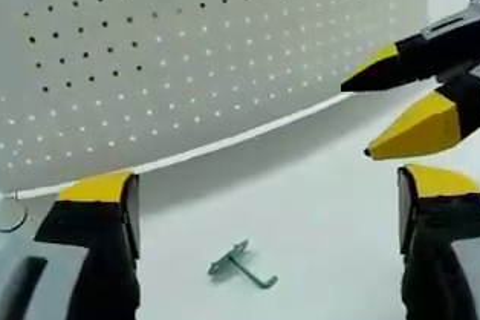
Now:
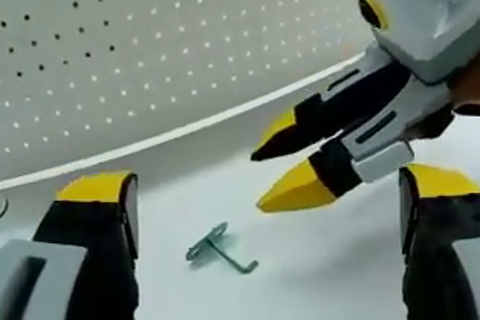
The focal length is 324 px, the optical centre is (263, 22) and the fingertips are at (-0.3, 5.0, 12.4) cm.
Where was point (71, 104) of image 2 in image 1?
[96, 121]
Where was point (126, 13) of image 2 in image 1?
[154, 34]
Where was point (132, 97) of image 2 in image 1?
[157, 116]
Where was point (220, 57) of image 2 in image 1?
[245, 80]
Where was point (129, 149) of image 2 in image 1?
[151, 165]
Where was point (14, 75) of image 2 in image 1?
[40, 90]
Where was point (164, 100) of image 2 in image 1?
[188, 120]
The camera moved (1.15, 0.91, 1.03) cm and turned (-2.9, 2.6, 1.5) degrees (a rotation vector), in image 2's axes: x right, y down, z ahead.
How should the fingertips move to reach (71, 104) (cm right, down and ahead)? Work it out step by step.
In image 1: (96, 121)
Lens distortion: too large to triangulate
Estimated depth ≈ 28.2 cm
Right of the camera ≈ -19.7 cm
Down from the camera ≈ 8.4 cm
Offset = (right, down, depth) − fingertips = (-19.7, 8.4, 28.2) − (-0.3, 5.0, 12.4) = (-19.4, 3.4, 15.8) cm
Would closing now pinch that exact spot? no
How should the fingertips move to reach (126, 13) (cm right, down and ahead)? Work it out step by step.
In image 1: (154, 34)
Lens distortion: too large to triangulate
Estimated depth ≈ 29.9 cm
Right of the camera ≈ -13.6 cm
Down from the camera ≈ -1.0 cm
Offset = (right, down, depth) − fingertips = (-13.6, -1.0, 29.9) − (-0.3, 5.0, 12.4) = (-13.3, -6.0, 17.5) cm
Would closing now pinch that exact spot? no
